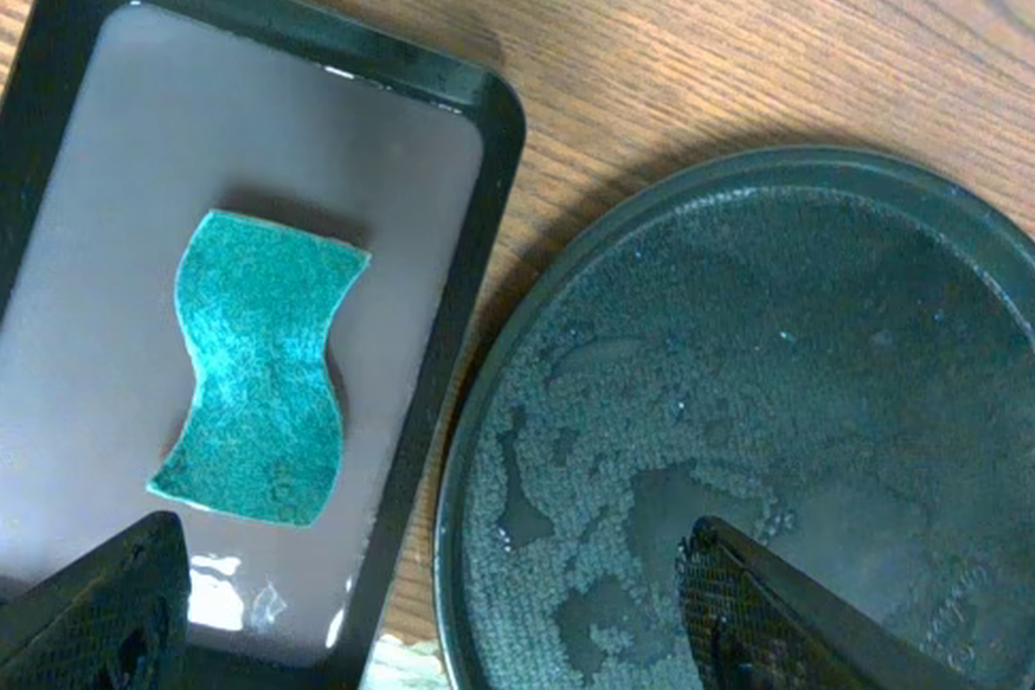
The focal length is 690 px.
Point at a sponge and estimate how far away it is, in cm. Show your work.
Position in the image: (267, 275)
Opposite edges: (238, 513), (278, 224)
Span in the image = sqrt((278 - 238)^2 + (513 - 224)^2) = 292 px
Real span ≈ 11.3 cm
Depth = focal length * real span / span in the image = 690 * 11.3 / 292 = 26.7 cm
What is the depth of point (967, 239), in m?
0.342
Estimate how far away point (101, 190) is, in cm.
28.6
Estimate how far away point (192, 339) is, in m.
0.268
